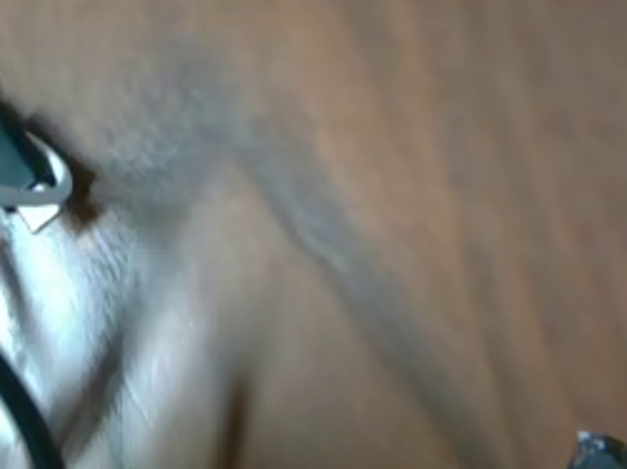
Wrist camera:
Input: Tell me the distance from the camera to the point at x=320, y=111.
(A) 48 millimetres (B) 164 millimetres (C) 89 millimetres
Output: (B) 164 millimetres
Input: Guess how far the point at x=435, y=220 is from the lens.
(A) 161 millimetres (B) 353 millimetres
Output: (A) 161 millimetres
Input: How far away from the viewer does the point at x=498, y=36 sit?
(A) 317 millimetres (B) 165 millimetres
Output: (B) 165 millimetres
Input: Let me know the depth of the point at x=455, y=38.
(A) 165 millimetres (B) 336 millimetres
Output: (A) 165 millimetres
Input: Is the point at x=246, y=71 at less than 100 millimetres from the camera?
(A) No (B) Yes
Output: (A) No
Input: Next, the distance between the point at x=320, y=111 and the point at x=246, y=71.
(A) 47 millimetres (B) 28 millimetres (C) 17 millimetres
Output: (C) 17 millimetres
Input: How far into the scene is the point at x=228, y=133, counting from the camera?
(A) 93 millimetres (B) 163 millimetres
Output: (B) 163 millimetres
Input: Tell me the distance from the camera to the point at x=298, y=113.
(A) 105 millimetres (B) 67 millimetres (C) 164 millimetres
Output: (C) 164 millimetres
